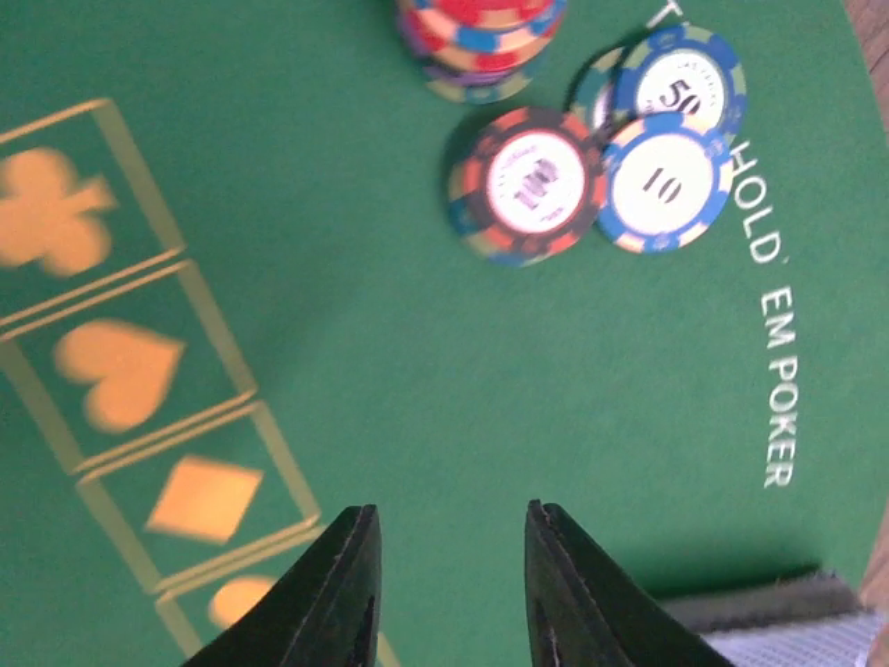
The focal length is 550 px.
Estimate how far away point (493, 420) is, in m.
0.174
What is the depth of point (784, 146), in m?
0.168
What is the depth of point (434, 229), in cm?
15.9
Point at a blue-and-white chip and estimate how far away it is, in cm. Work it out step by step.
Pixel: (668, 163)
Opposite edges: (661, 251), (672, 113)
Size in pixels = √((672 - 661)² + (251 - 113)²) = 138 px
Physical size ≈ 3.9 cm
Distance = focal length × physical size / size in pixels = 550 × 3.9 / 138 = 15.5 cm
